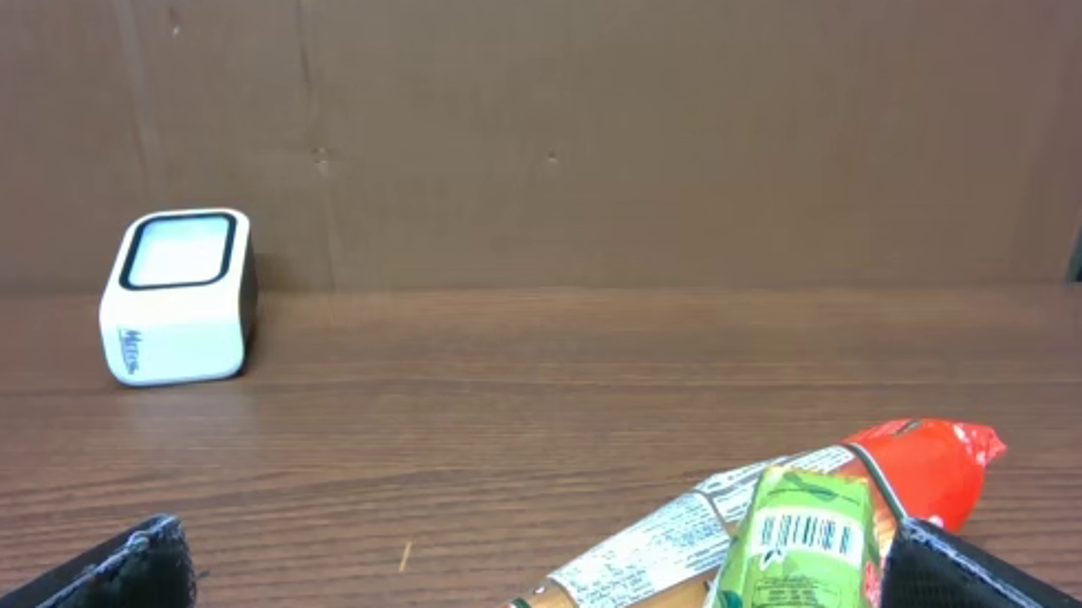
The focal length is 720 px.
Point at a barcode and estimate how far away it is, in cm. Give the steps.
Location: (792, 529)
Edges: (757, 529), (862, 540)
Span in pixels = √((862 − 757)² + (540 − 529)²) = 106 px
Real span ≈ 3.3 cm
Distance from the camera = focal length × real span / span in pixels = 720 × 3.3 / 106 = 22.4 cm
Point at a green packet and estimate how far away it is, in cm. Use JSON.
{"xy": [801, 573], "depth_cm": 22.3}
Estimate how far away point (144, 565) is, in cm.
8.5
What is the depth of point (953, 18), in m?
0.56
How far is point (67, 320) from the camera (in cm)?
58.8
